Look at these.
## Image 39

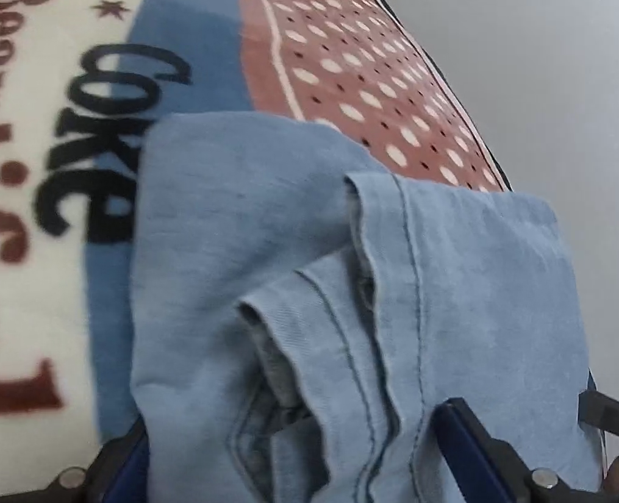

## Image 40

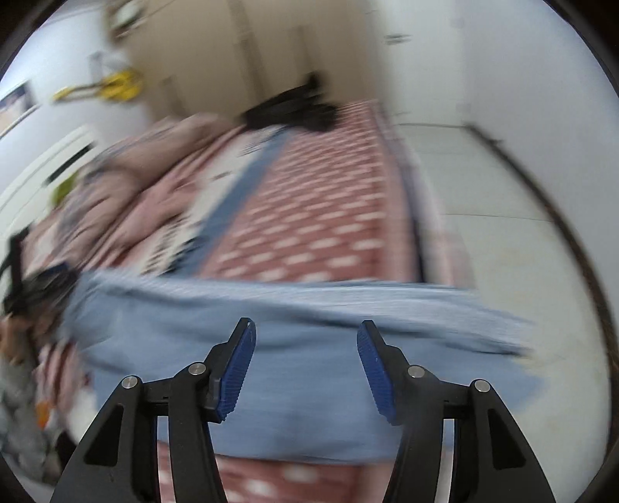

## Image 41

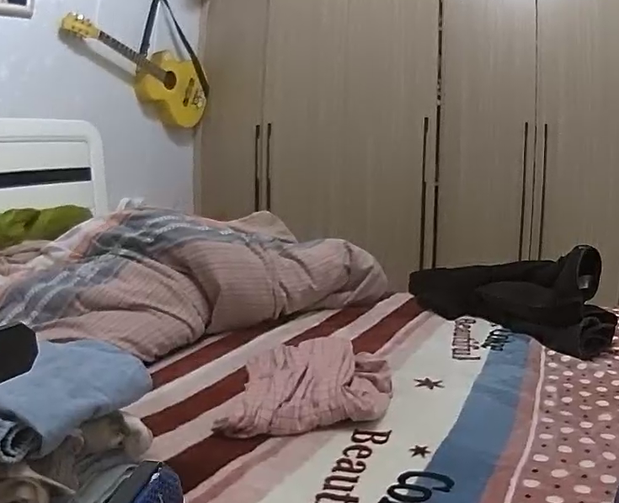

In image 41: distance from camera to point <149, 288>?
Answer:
1061 millimeters
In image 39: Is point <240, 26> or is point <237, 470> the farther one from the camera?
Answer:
point <240, 26>
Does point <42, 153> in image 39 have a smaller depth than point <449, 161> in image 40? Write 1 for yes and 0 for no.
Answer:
1
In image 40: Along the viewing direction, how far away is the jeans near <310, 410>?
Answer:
178 millimeters
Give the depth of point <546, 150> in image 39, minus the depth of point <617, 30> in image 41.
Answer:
-416 millimeters
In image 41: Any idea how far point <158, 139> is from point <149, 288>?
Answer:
1631 millimeters
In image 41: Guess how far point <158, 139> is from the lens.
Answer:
2499 millimeters
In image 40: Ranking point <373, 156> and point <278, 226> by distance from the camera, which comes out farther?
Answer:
point <373, 156>
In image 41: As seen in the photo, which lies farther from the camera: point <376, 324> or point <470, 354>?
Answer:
point <376, 324>
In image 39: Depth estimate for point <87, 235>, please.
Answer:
119 millimeters
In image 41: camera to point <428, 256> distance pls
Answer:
2259 millimeters
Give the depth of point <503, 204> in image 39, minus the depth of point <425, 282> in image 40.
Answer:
-106 millimeters
